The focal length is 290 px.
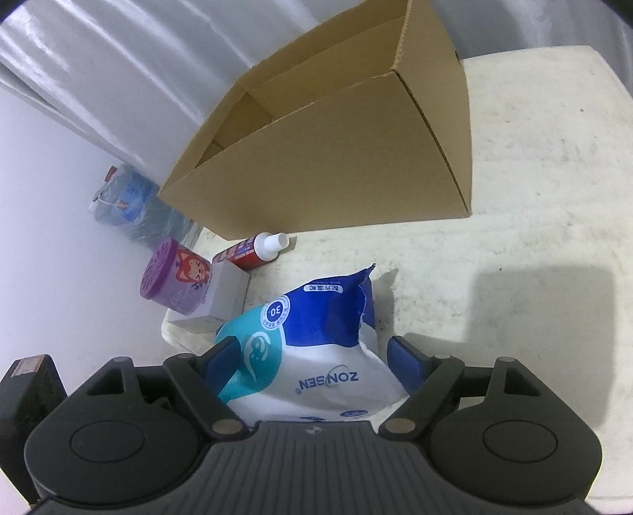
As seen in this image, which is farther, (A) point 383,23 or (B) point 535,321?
(A) point 383,23

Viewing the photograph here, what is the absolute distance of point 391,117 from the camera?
0.119 meters

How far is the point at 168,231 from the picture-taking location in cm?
103.9

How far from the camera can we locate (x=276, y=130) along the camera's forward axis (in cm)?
15.1

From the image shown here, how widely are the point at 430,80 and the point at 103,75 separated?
74.2 cm

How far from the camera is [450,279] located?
0.515 ft

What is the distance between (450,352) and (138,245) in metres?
1.244

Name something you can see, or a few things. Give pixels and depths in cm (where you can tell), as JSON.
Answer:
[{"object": "water jug", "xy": [123, 206]}, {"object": "box", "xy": [336, 170], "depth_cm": 17.0}]

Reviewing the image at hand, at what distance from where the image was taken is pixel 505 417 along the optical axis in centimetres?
5.0

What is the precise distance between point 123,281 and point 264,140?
3.854 ft

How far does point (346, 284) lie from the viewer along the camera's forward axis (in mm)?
131

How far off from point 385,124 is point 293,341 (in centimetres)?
10.8

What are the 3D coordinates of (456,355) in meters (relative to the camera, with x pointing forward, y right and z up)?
(0.133, 0.074, -0.046)

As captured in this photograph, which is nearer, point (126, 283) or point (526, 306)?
point (526, 306)

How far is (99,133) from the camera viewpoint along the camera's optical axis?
0.669 m

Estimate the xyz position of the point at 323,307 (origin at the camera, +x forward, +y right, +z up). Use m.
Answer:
(0.122, 0.004, -0.017)

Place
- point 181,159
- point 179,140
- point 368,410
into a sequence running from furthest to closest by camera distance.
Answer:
1. point 179,140
2. point 181,159
3. point 368,410

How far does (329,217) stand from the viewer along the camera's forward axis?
0.745 ft
